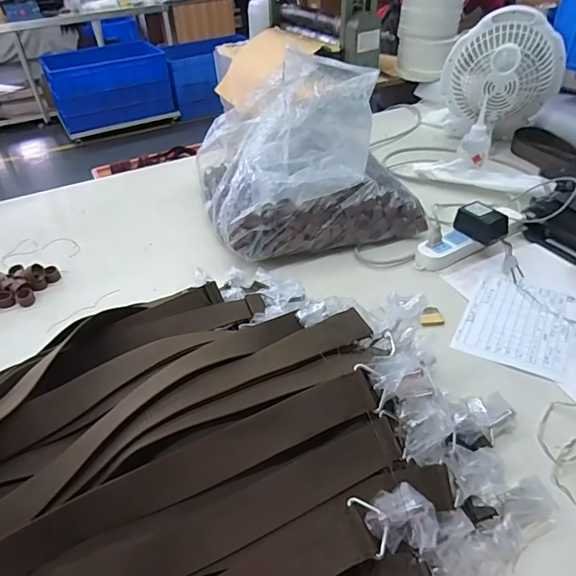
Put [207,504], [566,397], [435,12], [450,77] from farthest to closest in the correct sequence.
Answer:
[435,12] → [450,77] → [566,397] → [207,504]

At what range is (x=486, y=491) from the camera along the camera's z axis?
43.4 cm

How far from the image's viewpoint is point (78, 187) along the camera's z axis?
1067mm

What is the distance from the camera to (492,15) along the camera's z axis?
1.071 metres

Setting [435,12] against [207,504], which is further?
[435,12]

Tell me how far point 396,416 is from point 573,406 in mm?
270

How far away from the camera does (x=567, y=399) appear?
0.563 m

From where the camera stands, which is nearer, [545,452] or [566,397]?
[545,452]

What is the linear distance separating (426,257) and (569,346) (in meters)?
0.246

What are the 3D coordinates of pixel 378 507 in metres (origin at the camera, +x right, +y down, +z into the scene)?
(0.075, 0.184, 0.369)

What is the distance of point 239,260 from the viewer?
30.60 inches

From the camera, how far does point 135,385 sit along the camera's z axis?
0.442 meters

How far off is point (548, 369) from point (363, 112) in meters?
0.449

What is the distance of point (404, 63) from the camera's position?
58.40 inches

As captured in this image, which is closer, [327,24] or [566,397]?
[566,397]

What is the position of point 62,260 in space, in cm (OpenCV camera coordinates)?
(-43.4, -5.2, 83.4)

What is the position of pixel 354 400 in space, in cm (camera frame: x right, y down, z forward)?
(6.1, 10.6, 41.6)

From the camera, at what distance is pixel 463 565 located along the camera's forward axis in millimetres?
391

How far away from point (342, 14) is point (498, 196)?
83.2cm

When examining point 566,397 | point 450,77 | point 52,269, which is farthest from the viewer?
point 450,77

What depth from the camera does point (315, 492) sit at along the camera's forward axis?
384mm

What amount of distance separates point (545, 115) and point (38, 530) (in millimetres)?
1297

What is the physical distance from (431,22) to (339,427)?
4.576 ft
